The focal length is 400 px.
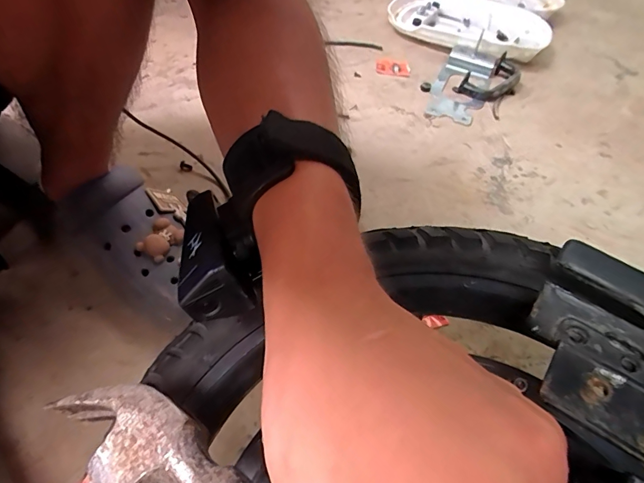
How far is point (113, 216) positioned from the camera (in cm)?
38.7

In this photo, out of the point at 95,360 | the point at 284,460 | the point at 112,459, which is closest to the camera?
the point at 284,460

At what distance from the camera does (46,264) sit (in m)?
0.433

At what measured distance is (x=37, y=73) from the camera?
24.7cm

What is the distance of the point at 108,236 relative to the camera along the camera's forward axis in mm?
386

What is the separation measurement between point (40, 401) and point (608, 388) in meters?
0.405

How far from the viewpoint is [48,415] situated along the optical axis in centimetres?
33.7

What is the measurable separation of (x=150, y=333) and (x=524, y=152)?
0.589m

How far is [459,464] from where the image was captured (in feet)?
0.297

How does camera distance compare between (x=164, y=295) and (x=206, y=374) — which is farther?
(x=164, y=295)

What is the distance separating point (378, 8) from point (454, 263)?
894 millimetres

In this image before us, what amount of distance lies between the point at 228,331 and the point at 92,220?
9.47 inches

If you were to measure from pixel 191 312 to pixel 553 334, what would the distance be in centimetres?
16.0

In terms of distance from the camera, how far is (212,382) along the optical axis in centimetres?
22.2

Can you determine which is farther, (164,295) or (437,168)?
(437,168)

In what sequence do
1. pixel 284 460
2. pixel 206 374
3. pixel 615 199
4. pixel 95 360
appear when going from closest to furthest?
1. pixel 284 460
2. pixel 206 374
3. pixel 95 360
4. pixel 615 199

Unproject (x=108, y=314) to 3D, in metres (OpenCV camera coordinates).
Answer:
(-0.213, 0.073, 0.404)

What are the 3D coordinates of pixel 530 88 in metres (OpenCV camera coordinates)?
(0.407, -0.300, 0.779)

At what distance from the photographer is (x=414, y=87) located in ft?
2.409

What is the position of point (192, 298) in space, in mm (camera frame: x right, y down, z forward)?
(-58, 26, 181)

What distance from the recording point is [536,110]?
0.745m

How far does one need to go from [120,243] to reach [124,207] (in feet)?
0.119

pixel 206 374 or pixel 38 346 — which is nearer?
pixel 206 374
